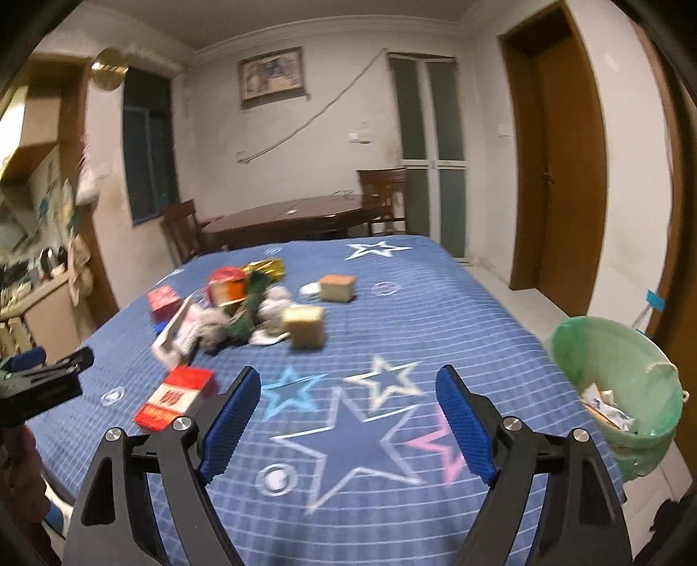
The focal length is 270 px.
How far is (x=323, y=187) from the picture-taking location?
7.209ft

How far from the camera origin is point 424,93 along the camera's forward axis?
1874 mm

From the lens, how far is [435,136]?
2061mm

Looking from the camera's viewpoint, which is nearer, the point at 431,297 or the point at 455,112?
the point at 431,297

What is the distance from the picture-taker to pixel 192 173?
2065 millimetres

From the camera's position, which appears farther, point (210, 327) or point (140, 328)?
point (140, 328)

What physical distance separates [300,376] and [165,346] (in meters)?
0.160

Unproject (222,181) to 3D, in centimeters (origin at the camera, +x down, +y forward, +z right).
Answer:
(-108.0, 214.8, -118.0)

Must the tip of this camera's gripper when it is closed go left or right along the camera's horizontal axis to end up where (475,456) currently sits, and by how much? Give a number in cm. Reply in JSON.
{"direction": "right", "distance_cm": 3.8}

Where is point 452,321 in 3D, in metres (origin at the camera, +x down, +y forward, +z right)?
(0.030, 0.298, 0.123)

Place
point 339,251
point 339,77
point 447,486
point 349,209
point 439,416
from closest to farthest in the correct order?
point 447,486
point 439,416
point 339,251
point 349,209
point 339,77

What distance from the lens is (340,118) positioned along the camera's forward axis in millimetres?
1938

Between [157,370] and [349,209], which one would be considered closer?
[157,370]

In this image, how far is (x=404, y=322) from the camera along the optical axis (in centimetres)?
31.2

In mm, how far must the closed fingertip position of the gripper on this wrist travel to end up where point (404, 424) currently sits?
89

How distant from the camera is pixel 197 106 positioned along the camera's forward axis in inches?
70.69

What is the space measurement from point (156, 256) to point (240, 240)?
0.991 m

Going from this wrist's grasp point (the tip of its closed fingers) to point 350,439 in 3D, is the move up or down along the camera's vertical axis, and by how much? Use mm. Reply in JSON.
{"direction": "down", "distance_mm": 67}

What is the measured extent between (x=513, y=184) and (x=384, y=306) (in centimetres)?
205.8

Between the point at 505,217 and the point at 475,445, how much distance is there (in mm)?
2389

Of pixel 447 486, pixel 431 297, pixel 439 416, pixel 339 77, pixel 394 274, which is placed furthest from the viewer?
pixel 339 77

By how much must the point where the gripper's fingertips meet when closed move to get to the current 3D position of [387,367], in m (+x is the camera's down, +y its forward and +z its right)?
(0.030, 0.114, 0.036)

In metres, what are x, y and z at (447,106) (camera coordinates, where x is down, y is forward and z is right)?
(-1.782, 1.910, 0.930)

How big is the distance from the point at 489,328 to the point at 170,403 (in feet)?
1.086

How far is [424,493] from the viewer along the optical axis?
0.126 m

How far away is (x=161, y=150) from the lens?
1661 millimetres

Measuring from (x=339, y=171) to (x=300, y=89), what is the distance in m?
0.874
